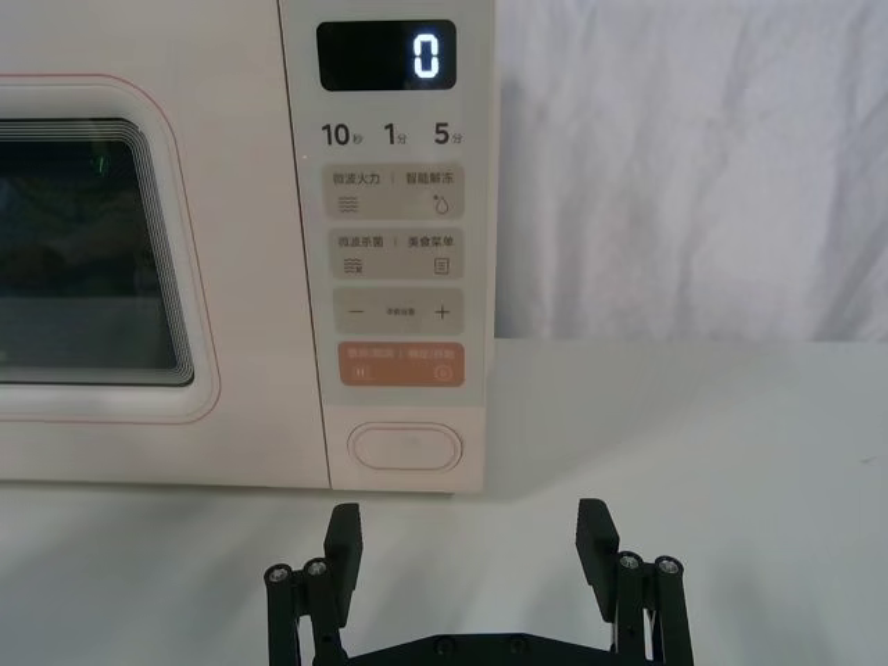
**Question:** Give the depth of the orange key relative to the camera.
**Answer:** approximately 25.7 centimetres

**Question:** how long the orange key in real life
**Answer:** approximately 5.9 centimetres

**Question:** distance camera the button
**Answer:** approximately 27.6 centimetres

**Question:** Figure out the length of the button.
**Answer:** approximately 5.8 centimetres

